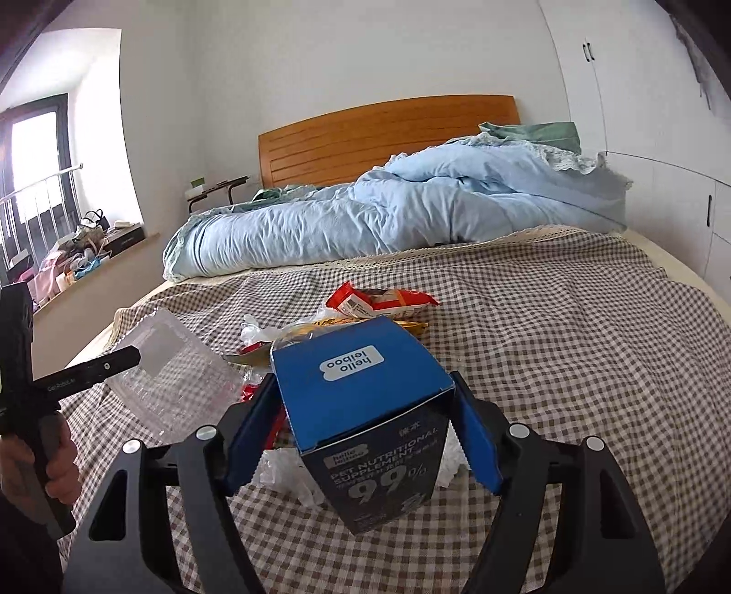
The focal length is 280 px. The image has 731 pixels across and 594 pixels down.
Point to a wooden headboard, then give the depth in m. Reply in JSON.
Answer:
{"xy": [389, 133], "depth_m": 1.496}

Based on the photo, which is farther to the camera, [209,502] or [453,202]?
[453,202]

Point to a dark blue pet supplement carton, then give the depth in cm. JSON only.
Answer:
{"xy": [378, 457], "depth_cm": 9.0}

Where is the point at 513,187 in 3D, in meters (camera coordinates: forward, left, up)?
(0.552, -0.351, 0.270)

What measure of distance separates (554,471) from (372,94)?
195.0cm

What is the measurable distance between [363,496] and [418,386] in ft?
0.189

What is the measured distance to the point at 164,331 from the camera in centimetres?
23.1

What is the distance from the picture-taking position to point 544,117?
1258 mm

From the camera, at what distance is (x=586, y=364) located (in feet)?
0.836

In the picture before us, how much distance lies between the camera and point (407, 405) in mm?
87

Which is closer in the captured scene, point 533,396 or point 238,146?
point 533,396

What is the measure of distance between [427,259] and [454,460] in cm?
42.1

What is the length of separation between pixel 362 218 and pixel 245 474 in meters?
0.607

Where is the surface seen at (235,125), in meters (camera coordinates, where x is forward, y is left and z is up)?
(1.614, 0.944, 1.306)

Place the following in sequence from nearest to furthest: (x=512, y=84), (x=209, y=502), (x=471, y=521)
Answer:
(x=209, y=502)
(x=471, y=521)
(x=512, y=84)

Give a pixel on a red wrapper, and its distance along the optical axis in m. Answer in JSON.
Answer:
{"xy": [378, 299], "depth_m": 0.384}

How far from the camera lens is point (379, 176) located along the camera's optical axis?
2.956ft

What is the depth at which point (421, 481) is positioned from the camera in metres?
0.115

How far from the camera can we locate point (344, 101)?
1480 millimetres

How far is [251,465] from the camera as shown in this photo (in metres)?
0.073
